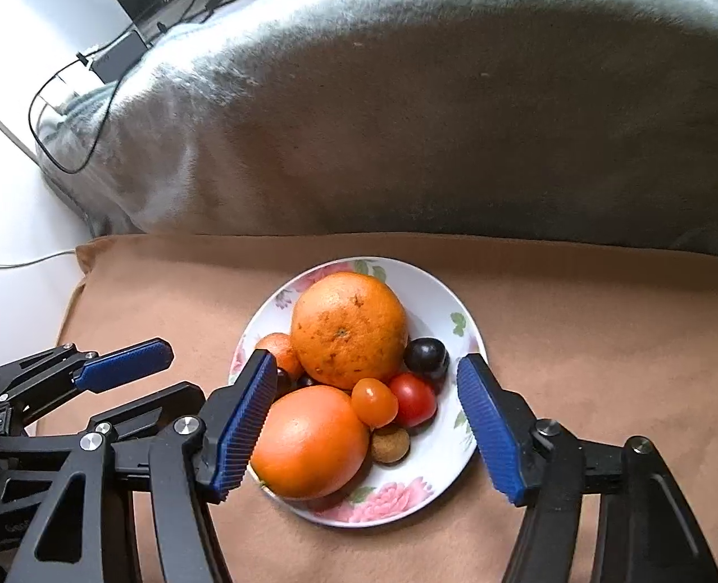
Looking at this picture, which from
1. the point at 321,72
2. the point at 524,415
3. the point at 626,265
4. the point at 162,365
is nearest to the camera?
the point at 524,415

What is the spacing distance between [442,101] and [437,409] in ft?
0.557

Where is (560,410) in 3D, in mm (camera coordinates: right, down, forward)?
(122, 75, 178)

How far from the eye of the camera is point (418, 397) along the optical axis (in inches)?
7.51

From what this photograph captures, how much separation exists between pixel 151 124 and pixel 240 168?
0.085 meters

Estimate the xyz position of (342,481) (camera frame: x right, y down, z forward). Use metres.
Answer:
(-0.009, 0.106, 0.173)

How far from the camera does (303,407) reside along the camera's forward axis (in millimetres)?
180

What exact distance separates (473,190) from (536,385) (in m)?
0.126

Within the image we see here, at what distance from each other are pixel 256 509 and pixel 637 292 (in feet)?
1.024

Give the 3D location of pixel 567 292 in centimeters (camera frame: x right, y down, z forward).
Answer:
(13.7, 0.3, 19.9)

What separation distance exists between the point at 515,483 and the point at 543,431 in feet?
0.053

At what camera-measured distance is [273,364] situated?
0.378 ft

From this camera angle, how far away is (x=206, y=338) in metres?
0.301

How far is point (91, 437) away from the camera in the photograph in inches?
2.54

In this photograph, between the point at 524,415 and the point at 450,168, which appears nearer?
the point at 524,415

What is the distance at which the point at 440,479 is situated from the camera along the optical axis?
0.546 feet

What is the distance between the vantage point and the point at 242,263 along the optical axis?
320 mm

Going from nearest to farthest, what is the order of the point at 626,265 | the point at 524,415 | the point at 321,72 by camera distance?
the point at 524,415 → the point at 321,72 → the point at 626,265

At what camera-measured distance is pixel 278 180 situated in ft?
0.709

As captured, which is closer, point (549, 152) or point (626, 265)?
point (549, 152)

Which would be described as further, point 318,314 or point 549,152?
point 318,314

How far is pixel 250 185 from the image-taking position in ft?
0.735

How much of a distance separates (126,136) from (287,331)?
0.211 meters
